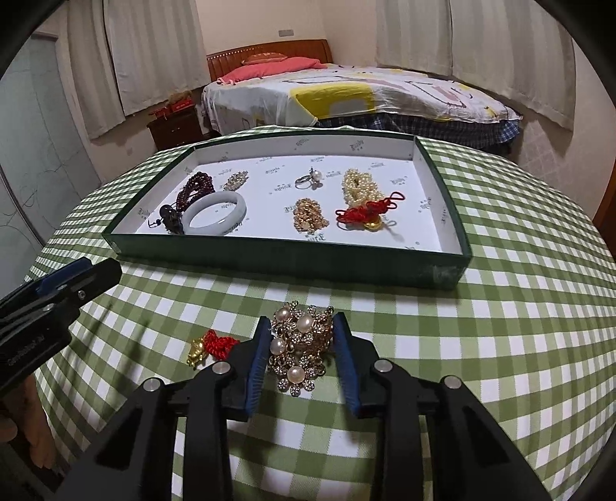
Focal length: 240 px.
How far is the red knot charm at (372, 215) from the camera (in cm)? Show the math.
True size ~ 2.3 cm
Edges: (368, 200), (376, 227)
Apparent size = sqrt((376 - 368)**2 + (227 - 200)**2) = 28 px
Depth = focal length * true size / apparent size = 240 * 2.3 / 28 = 19.7 cm
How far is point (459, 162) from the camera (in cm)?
26.0
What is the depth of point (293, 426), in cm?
10.1
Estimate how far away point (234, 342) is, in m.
0.131
